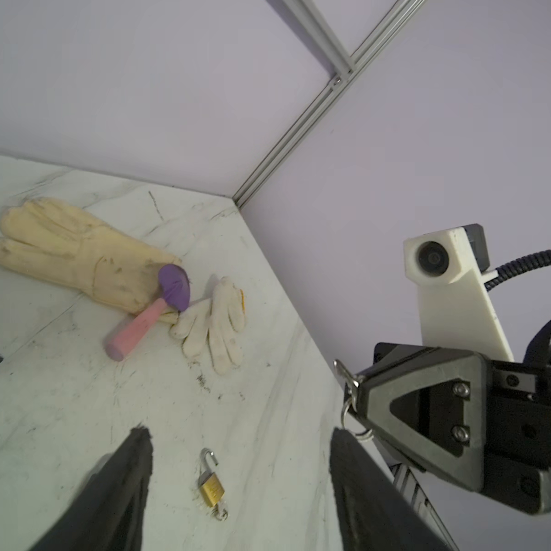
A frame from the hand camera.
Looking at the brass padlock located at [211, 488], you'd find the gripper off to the right in this shot.
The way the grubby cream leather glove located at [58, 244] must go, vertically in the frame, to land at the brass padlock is down.
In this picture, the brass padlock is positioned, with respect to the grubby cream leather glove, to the right.
